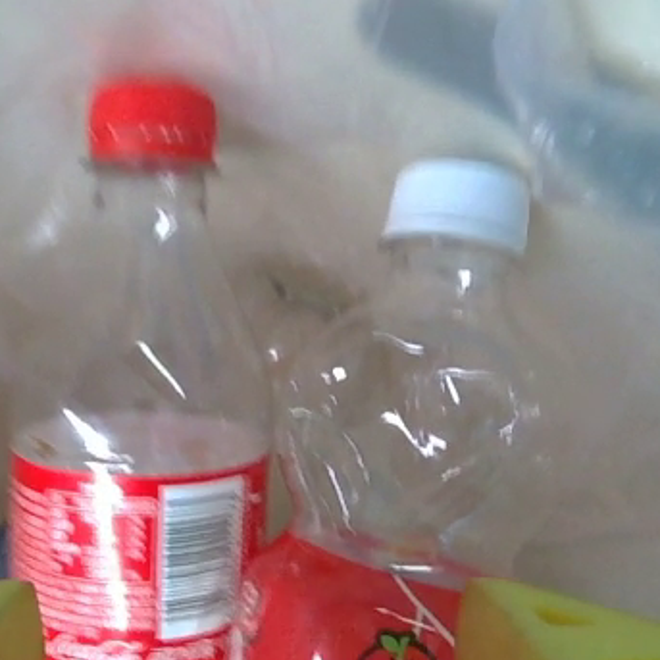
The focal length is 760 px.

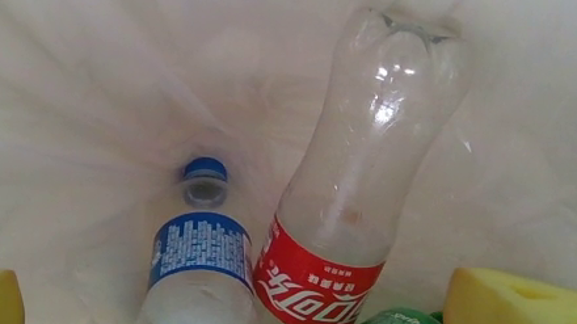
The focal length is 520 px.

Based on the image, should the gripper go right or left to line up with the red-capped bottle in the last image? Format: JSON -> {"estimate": "right"}
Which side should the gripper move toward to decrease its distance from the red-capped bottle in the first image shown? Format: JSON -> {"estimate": "left"}
